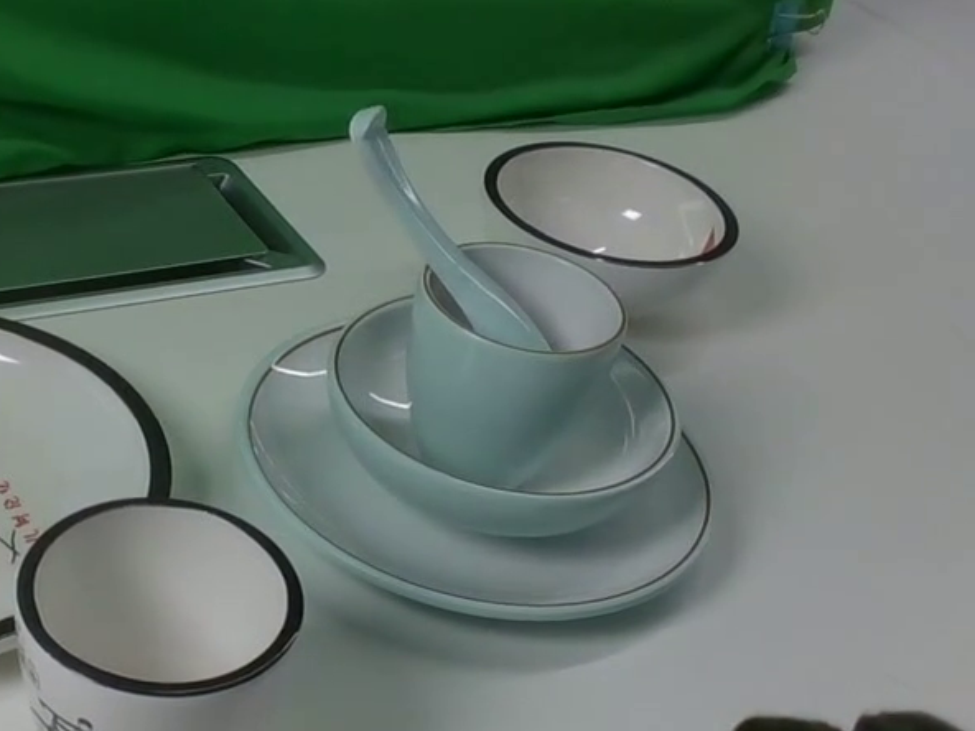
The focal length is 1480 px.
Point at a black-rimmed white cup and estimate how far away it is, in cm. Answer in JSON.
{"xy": [158, 590], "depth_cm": 43.1}
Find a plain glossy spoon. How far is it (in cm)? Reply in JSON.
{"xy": [496, 318], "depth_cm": 52.2}
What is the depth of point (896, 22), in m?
1.073
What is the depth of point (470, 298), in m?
0.519
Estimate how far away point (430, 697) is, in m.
0.481
